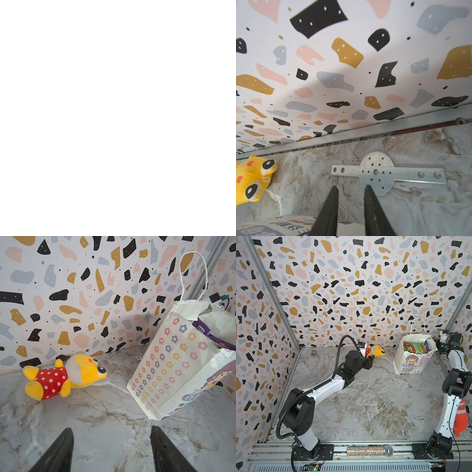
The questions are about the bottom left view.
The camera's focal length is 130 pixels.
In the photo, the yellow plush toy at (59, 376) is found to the left of the gripper.
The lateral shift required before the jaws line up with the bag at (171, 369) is 5.1 in to the right.
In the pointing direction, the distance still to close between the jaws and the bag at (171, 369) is 7.1 in.
